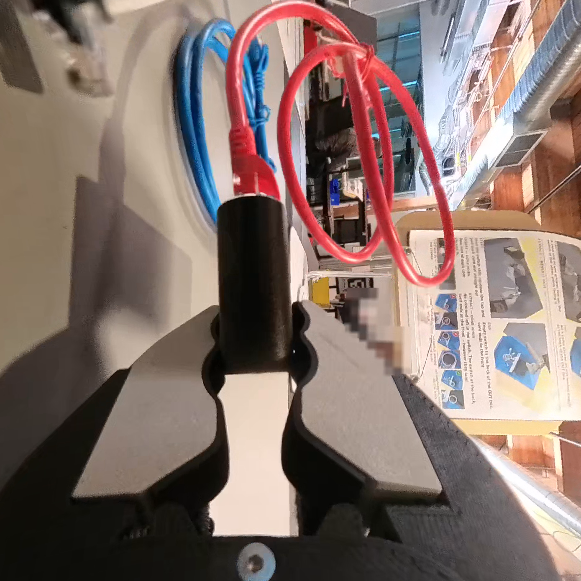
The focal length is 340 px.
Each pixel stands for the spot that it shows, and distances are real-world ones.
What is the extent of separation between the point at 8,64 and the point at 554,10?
20.365 feet

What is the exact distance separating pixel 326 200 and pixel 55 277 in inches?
173.31

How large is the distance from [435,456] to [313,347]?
0.141ft

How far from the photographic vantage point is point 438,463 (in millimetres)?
67

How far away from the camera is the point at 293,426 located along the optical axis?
74mm

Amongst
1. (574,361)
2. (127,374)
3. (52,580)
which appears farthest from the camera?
(574,361)

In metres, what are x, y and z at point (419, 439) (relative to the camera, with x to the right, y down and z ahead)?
(0.028, 0.033, 0.072)

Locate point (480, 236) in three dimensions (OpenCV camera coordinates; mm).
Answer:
(288, -76, 557)

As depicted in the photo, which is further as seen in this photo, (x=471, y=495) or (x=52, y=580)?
(x=471, y=495)

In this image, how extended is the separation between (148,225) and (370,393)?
4.49 inches

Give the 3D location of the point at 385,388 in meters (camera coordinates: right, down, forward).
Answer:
(0.024, 0.026, 0.087)

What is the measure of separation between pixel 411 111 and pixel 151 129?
140mm

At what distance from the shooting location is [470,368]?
1.642 ft

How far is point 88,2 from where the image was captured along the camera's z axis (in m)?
0.09

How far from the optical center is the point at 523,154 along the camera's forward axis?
4.28 meters

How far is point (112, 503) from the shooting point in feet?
0.18

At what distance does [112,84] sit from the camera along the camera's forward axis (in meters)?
0.13

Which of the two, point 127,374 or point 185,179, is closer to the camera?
point 127,374

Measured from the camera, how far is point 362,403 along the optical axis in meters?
0.08

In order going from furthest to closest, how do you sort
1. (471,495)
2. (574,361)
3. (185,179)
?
1. (574,361)
2. (185,179)
3. (471,495)

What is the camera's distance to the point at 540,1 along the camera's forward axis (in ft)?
14.28

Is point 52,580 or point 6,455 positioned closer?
point 52,580

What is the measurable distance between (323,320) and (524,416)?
51.4 cm
